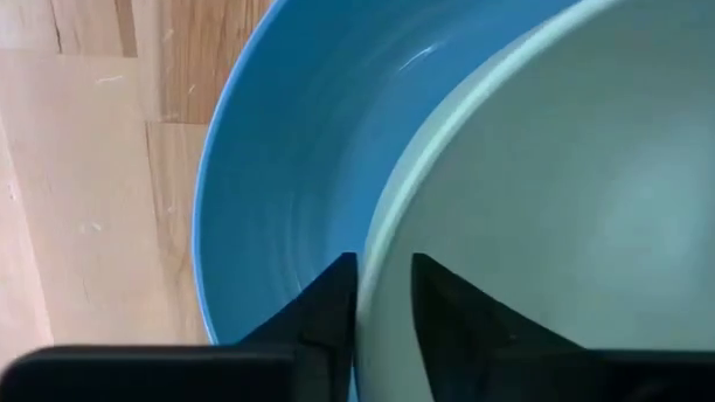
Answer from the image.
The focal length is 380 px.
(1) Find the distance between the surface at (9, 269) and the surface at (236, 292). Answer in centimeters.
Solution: roughly 9.4 centimeters
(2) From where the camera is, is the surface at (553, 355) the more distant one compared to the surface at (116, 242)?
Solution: no
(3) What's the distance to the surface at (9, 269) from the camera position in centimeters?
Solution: roughly 14.4 centimeters
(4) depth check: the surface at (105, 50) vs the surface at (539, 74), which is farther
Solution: the surface at (105, 50)
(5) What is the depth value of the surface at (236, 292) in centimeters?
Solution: roughly 13.2 centimeters
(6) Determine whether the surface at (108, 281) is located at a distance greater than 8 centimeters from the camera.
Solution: yes
